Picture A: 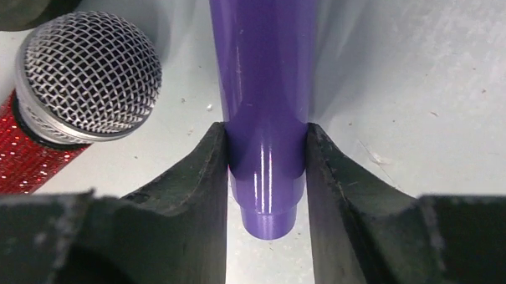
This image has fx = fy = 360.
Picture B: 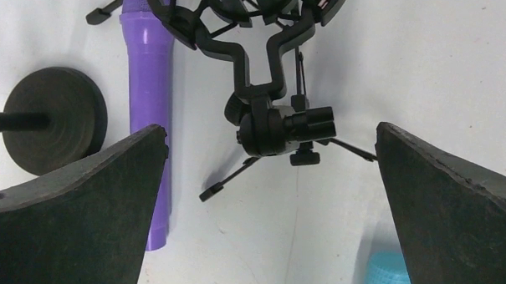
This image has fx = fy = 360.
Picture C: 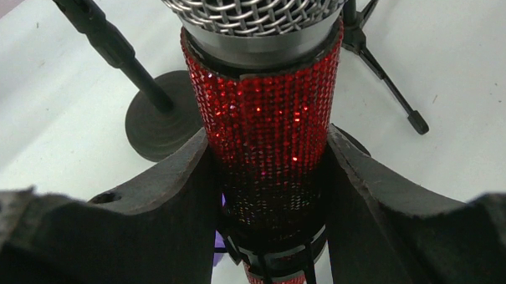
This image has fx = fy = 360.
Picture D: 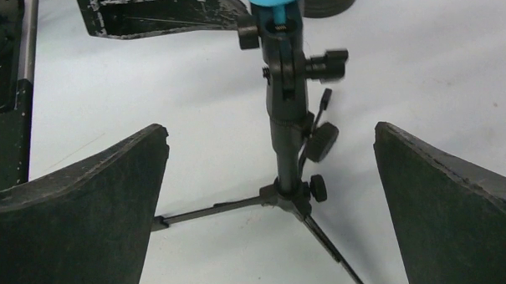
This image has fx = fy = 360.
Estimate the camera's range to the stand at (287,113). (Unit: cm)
17.2 cm.
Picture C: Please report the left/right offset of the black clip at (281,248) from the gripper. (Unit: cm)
Right by 0.5 cm.
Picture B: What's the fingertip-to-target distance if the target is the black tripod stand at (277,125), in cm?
1.8 cm.
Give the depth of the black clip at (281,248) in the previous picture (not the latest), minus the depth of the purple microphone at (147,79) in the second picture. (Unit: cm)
-18.1 cm.
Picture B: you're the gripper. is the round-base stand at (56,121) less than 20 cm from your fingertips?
No.
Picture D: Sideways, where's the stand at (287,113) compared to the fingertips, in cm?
Right by 0.8 cm.
